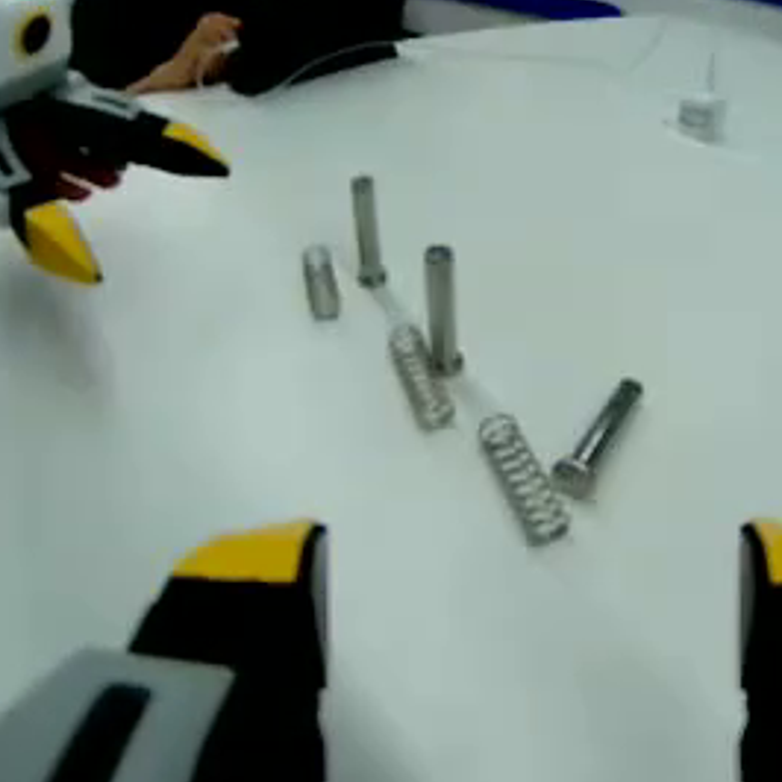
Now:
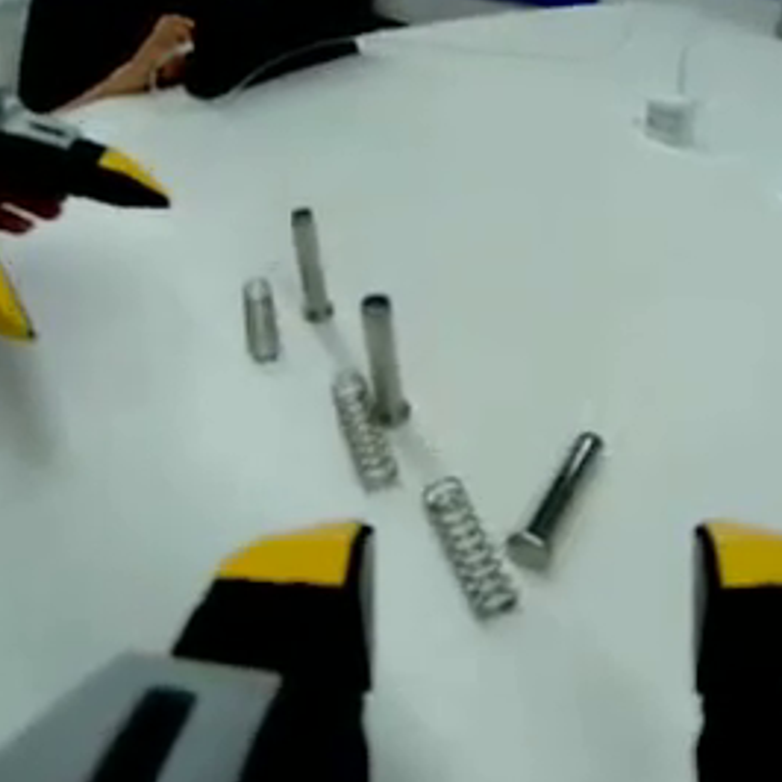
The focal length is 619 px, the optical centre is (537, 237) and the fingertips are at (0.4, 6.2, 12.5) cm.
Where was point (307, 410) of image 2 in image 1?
[365, 363]
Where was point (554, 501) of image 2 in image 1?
[599, 436]
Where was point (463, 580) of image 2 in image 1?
[515, 509]
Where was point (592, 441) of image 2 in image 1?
[632, 387]
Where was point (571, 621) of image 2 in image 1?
[614, 555]
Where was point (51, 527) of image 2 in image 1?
[98, 464]
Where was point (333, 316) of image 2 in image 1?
[387, 281]
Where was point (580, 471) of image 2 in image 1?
[622, 412]
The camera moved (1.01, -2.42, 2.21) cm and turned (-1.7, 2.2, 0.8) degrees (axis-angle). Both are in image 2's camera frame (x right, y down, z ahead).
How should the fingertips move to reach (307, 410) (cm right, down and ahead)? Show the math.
Match in image 1: (365, 363)
Lens distortion: too large to triangulate
Depth by eye ≈ 24.2 cm
Right of the camera ≈ -9.7 cm
Down from the camera ≈ 7.3 cm
From the fingertips = (right, down, depth) - fingertips = (-9.7, 7.3, 24.2) - (0.4, 6.2, 12.5) = (-10.1, 1.1, 11.7) cm
Between the fingers? no
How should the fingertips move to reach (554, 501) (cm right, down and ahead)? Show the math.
Match in image 1: (599, 436)
Lens distortion: too large to triangulate
Depth by eye ≈ 19.6 cm
Right of the camera ≈ 0.6 cm
Down from the camera ≈ 8.9 cm
From the fingertips = (right, down, depth) - fingertips = (0.6, 8.9, 19.6) - (0.4, 6.2, 12.5) = (0.2, 2.7, 7.1) cm
Between the fingers? no
